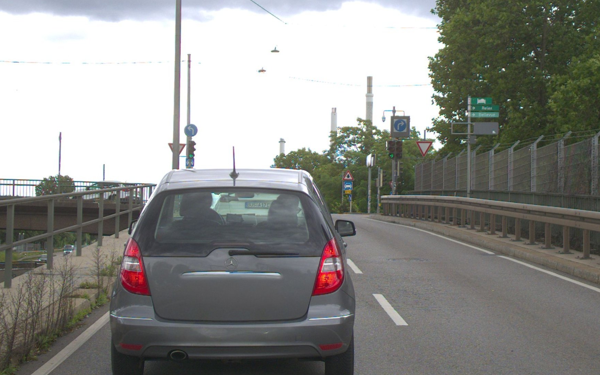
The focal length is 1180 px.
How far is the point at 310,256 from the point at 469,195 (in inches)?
1113

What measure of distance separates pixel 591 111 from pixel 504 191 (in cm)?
393

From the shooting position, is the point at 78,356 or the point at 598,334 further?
the point at 598,334

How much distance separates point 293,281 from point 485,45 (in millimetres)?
29988

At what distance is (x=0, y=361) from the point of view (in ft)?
26.9

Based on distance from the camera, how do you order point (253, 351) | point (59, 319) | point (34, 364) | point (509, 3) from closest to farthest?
point (253, 351) → point (34, 364) → point (59, 319) → point (509, 3)

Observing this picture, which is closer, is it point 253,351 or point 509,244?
point 253,351

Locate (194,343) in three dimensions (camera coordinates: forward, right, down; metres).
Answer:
(7.84, -0.70, 1.03)

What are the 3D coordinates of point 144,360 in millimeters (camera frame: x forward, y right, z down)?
(7921, -1044, 1156)

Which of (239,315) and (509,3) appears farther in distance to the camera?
(509,3)

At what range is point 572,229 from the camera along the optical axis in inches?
933

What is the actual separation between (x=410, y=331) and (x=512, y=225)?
18.4 meters

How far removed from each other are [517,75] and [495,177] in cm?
833

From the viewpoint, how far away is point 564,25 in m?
36.5

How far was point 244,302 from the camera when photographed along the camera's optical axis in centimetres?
794

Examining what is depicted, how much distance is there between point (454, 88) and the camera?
42.4 metres

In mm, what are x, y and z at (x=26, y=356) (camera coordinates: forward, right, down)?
(8666, -2011, 1235)

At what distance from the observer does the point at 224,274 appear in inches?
311

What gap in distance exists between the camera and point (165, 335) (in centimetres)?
786

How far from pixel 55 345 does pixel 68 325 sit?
67 centimetres

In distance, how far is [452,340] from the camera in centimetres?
1100

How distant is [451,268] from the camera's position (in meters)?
19.1

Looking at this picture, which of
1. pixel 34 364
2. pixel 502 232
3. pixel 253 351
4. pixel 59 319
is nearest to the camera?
pixel 253 351
